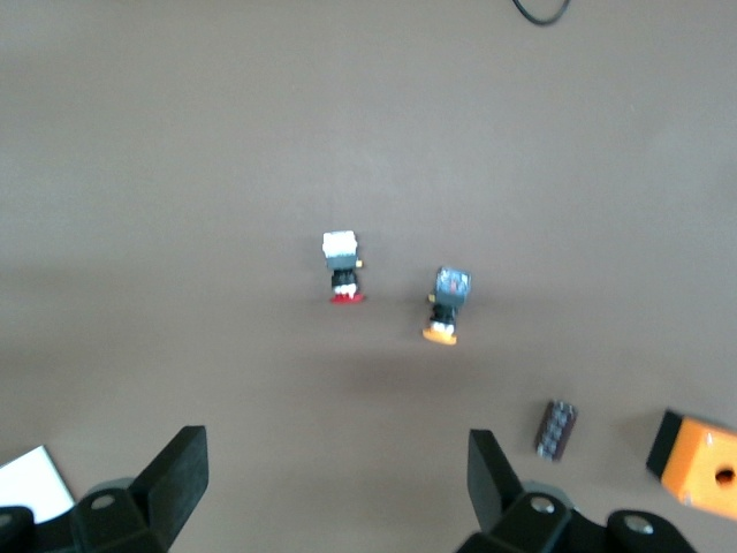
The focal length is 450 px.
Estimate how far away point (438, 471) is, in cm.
53.5
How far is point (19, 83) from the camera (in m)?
0.515
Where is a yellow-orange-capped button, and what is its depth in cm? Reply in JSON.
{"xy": [446, 305], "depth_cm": 48.9}
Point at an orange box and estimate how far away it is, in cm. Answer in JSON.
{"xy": [699, 462], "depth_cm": 45.6}
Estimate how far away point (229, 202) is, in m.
0.515
